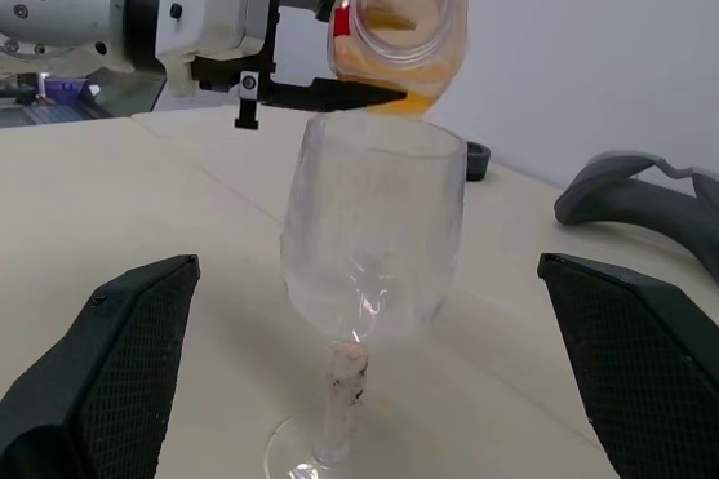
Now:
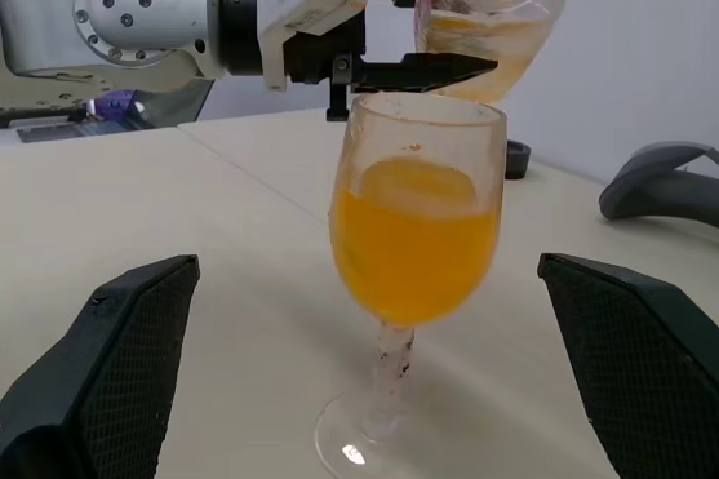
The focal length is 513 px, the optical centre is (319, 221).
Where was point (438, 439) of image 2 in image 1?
[391, 461]
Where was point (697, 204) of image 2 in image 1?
[647, 212]
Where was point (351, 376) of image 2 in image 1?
[304, 393]
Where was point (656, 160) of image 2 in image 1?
[612, 169]
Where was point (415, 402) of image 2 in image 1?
[368, 421]
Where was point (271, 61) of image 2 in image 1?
moved
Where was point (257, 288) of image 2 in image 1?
[209, 297]
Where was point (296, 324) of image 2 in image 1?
[248, 337]
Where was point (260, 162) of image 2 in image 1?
[217, 157]
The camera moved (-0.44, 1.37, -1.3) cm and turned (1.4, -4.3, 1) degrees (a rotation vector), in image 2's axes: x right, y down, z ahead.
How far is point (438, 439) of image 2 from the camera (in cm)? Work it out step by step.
Match in image 1: (391, 461)
Lens distortion: small
Corrected for the turn = (391, 461) rotated by (-1.4, 4.3, -1) degrees = (436, 478)
Disparity in y = 478 − 439 = 39 px
Pixels from centre = 478 − 221 = 257 px
Depth = (focal length × move down − pixels from centre × move ahead) ÷ disparity = (513 × 1.37 − 257 × (-1.3)) ÷ 39 = (702.81 − (-334.1)) ÷ 39 = 1036.91 ÷ 39 = 26.6 cm
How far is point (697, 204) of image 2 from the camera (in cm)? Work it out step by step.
Match in image 1: (647, 212)
Lens distortion: small
Corrected for the turn = (647, 212) rotated by (-1.4, 4.3, -1) degrees = (704, 218)
Disparity in y = 218 − 204 = 14 px
Pixels from centre = 218 − 221 = -3 px
Depth = (focal length × move down − pixels from centre × move ahead) ÷ disparity = (513 × 1.37 − (-3) × (-1.3)) ÷ 14 = (702.81 − 3.9) ÷ 14 = 698.91 ÷ 14 = 49.9 cm
